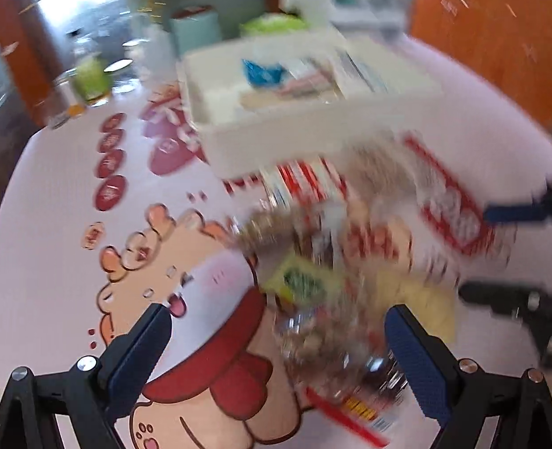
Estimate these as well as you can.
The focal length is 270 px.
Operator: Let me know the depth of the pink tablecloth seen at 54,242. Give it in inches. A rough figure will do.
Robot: I'd say 11 inches.
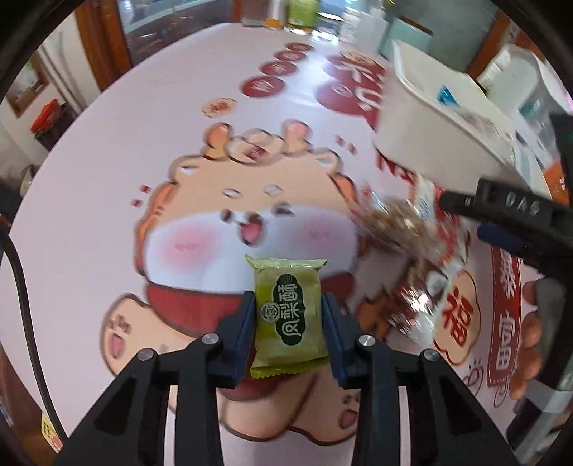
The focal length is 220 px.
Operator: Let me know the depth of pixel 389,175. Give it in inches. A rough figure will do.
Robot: I'd say 7 inches.
